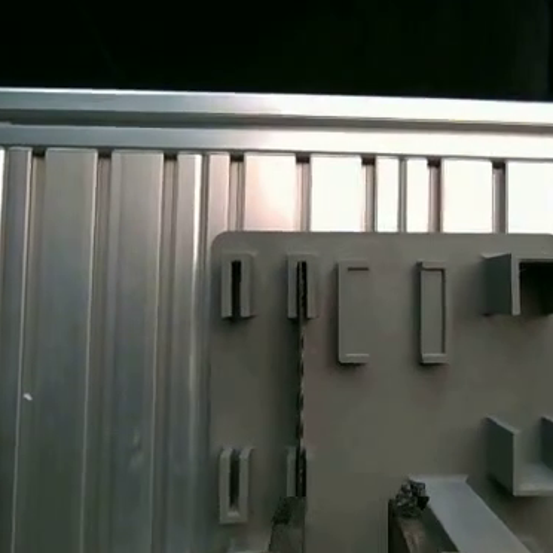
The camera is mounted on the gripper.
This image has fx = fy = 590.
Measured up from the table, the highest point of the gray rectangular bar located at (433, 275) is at 18 mm.
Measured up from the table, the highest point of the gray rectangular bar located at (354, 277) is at 18 mm.
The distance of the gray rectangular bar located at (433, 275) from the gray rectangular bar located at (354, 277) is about 45 mm.
